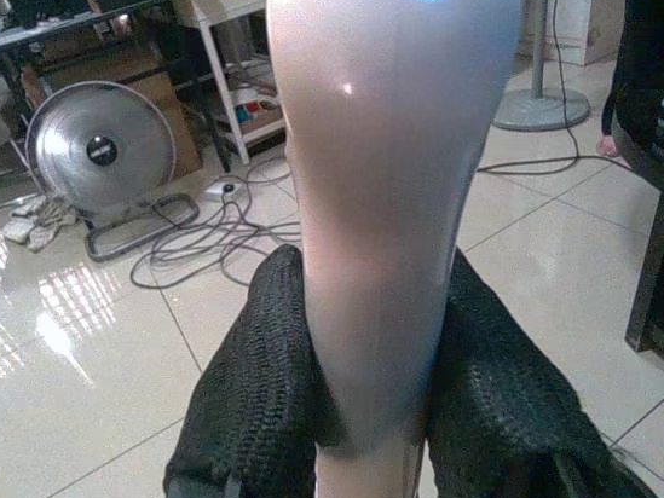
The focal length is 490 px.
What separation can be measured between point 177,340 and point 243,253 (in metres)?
0.325

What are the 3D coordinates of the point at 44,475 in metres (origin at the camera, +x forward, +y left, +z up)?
(0.951, 0.560, -0.441)

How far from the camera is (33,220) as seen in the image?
1.658 meters

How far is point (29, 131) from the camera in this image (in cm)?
138.4

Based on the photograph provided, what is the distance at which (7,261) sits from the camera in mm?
1601

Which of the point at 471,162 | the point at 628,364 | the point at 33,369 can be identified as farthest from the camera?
the point at 33,369

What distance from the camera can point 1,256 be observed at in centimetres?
163.5

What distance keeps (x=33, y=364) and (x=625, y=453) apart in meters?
1.272

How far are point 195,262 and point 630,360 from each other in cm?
107.5

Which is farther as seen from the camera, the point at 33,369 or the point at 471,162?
the point at 33,369

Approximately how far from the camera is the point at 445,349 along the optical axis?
70 mm

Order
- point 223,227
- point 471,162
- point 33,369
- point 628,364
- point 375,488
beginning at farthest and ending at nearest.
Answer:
point 223,227
point 33,369
point 628,364
point 375,488
point 471,162

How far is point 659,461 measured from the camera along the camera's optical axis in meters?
0.799

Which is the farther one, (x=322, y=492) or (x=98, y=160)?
(x=98, y=160)

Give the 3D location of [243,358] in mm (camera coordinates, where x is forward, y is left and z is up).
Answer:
(63, 11, -14)

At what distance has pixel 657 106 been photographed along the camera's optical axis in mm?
887

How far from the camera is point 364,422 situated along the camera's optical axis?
7.2 centimetres

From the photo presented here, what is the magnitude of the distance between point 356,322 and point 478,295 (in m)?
0.023

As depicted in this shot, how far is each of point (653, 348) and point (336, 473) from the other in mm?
1060

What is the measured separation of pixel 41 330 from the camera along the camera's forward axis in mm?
1295

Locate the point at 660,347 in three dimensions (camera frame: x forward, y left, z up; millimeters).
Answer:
(911, -599, -179)

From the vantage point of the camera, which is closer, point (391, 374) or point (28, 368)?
point (391, 374)

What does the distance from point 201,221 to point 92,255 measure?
35.1cm
